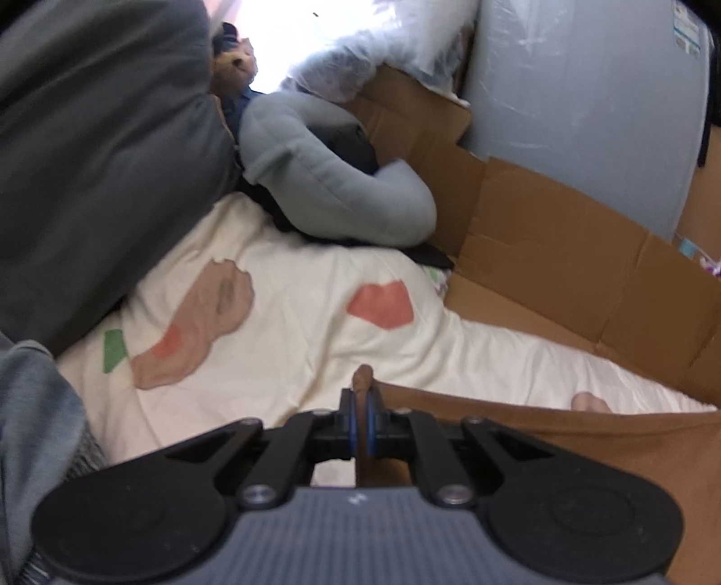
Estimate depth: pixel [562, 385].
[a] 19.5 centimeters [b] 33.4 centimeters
b
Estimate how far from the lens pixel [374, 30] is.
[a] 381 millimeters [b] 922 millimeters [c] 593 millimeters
a
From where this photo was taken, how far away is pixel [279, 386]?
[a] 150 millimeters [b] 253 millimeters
b
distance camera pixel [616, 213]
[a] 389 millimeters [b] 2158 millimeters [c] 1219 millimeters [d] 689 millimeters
a
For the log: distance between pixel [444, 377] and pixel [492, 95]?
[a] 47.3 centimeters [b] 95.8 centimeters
a
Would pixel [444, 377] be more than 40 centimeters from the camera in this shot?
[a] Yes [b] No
b
